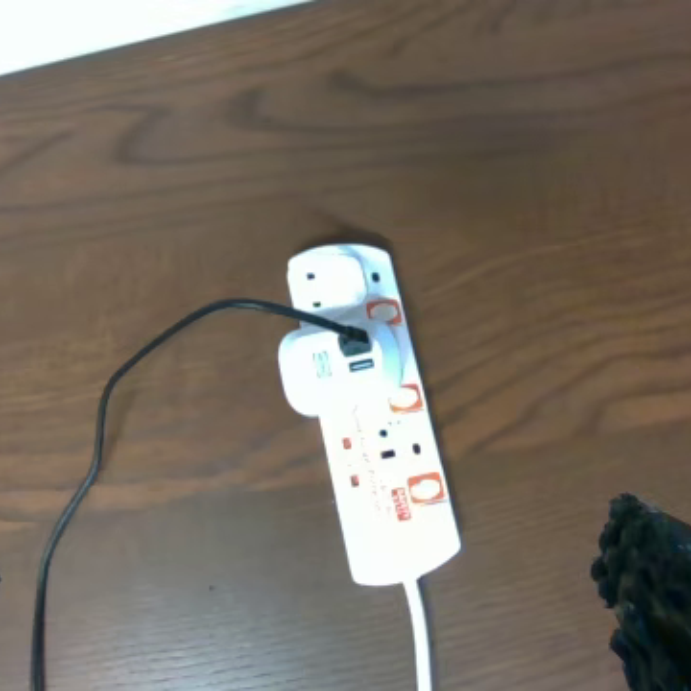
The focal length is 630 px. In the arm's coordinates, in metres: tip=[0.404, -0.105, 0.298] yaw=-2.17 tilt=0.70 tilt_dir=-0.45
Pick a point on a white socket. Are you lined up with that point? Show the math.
White socket: at (377, 432)
Going straight down, the gripper lands at: (325, 528)
Error right in the picture ≈ 0.032 m
Error up in the picture ≈ 0.056 m
Picture right, in the arm's axes = (cos(yaw), sin(yaw)) = (cos(-2.17), sin(-2.17)) = (-0.564, -0.826)
Picture up, in the arm's axes = (-sin(yaw), cos(yaw)) = (0.826, -0.564)
Move = error right × picture right + error up × picture up = 0.032 × (-0.564, -0.826) + 0.056 × (0.826, -0.564) = (0.028, -0.058) m
New position = tip + move = (0.404, -0.105) + (0.028, -0.058) = (0.432, -0.163) m
Length of the move = √(0.028² + (-0.058)²) = 0.064 m
Lined up (within 0.02 m)? 0.064 ≥ 0.02, so no
